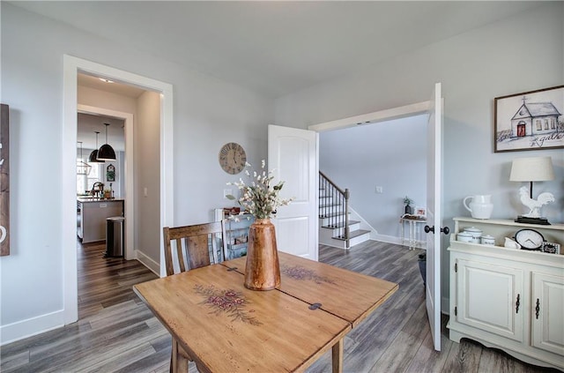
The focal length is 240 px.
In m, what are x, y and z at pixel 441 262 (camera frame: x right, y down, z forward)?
(1.62, 0.77, 2.46)

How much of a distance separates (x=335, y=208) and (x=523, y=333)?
421cm

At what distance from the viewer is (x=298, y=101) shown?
3.78 m

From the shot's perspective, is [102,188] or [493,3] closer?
[493,3]

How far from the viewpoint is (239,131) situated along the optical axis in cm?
359

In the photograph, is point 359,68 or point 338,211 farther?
point 338,211

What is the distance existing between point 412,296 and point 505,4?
286 cm

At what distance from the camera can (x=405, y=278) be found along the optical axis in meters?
3.30

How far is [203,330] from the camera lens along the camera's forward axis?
0.94m

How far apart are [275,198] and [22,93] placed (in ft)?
7.77

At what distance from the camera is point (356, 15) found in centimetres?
206

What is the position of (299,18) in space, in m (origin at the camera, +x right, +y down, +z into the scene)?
(0.15, -1.46, 2.11)

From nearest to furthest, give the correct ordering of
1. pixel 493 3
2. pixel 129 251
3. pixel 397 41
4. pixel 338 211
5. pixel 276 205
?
pixel 276 205 < pixel 493 3 < pixel 397 41 < pixel 129 251 < pixel 338 211

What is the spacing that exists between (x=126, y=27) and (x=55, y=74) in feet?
2.47

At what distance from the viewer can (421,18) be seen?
2.09m

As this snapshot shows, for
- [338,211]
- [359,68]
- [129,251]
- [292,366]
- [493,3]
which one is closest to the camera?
[292,366]

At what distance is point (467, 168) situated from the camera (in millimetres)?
2270

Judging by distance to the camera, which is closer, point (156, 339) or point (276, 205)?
point (276, 205)

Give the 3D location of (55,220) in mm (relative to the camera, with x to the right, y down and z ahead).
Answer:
(-2019, 298, 2154)

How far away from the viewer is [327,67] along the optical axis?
2998 millimetres

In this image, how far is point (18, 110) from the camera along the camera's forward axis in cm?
199

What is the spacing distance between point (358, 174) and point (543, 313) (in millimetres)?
4280

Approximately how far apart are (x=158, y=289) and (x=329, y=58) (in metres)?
2.78
